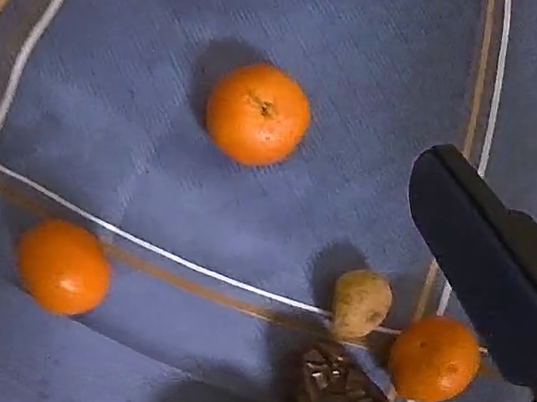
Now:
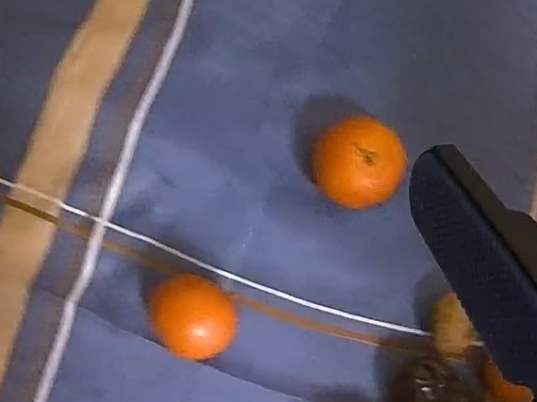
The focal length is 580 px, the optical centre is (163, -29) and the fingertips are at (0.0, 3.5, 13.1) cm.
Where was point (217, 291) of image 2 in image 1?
[91, 242]
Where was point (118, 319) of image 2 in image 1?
out of view
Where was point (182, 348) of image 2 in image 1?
[49, 300]
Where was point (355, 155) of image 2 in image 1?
[250, 106]
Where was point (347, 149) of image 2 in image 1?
[242, 98]
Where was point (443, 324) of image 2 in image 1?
[343, 305]
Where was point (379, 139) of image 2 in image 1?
[277, 90]
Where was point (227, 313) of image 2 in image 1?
[99, 267]
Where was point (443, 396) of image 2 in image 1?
[336, 385]
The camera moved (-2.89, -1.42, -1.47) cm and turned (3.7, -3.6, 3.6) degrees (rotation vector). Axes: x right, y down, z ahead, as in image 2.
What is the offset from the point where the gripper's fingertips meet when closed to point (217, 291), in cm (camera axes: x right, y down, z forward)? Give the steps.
Same point in image 1: (91, 242)
Lens distortion: too large to triangulate
Estimated depth ≈ 19.8 cm
Right of the camera ≈ 2.1 cm
Down from the camera ≈ 12.3 cm
From the fingertips = (right, down, depth) − fingertips = (2.1, 12.3, 19.8) − (0.0, 3.5, 13.1) = (2.1, 8.8, 6.7) cm
Between the fingers? no
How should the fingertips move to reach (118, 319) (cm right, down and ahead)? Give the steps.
Same point in image 1: out of view, so can't triangulate
Estimated depth ≈ 21.3 cm
Right of the camera ≈ -1.9 cm
Down from the camera ≈ 14.7 cm
From the fingertips = (right, down, depth) − fingertips = (-1.9, 14.7, 21.3) − (0.0, 3.5, 13.1) = (-1.9, 11.2, 8.2) cm
Between the fingers? no
